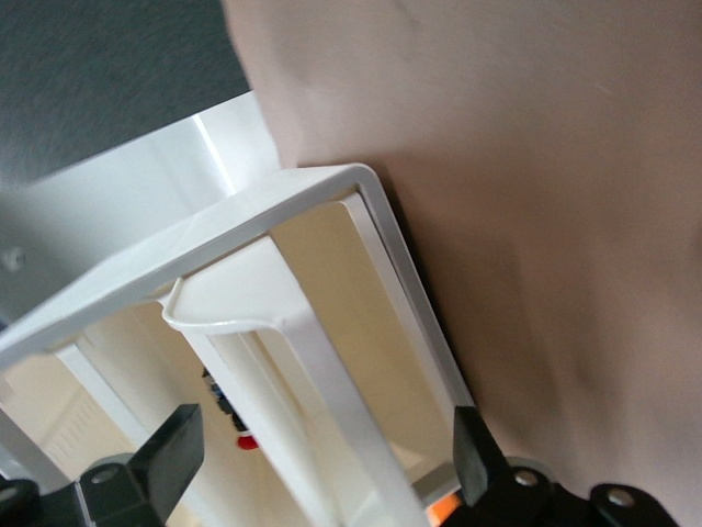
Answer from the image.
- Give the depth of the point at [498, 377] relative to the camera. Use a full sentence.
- The point at [498, 377] appears at a camera distance of 27.3 centimetres.
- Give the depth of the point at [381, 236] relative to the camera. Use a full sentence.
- The point at [381, 236] appears at a camera distance of 29.7 centimetres.
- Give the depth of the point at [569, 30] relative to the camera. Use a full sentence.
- The point at [569, 30] appears at a camera distance of 10.9 centimetres.
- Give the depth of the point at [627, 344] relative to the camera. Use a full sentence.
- The point at [627, 344] appears at a camera distance of 14.4 centimetres.
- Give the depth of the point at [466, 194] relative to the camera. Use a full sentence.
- The point at [466, 194] appears at a camera distance of 19.9 centimetres.
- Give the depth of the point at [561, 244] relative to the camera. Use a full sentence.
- The point at [561, 244] appears at a camera distance of 15.3 centimetres.
